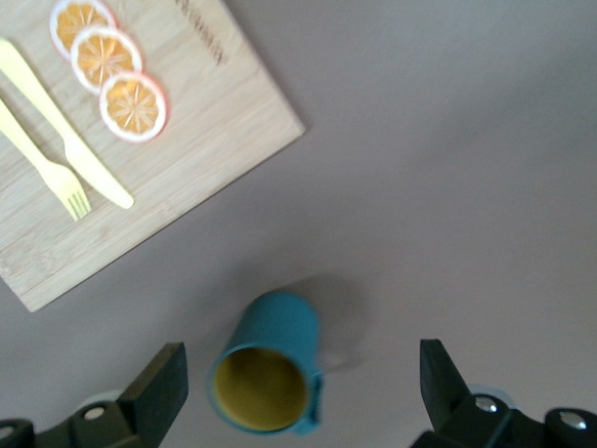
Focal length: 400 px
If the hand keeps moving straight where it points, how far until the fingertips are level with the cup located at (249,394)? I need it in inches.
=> 6.3 in
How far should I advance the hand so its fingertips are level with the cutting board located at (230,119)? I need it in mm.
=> 183 mm
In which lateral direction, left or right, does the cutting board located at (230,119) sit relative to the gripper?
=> left
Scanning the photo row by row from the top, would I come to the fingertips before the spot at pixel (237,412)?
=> yes
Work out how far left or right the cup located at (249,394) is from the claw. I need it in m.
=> left 0.057 m
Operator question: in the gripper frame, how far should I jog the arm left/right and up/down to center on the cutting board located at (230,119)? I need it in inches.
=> left 2.8 in, then up 4.3 in
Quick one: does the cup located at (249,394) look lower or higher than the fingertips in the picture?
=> lower
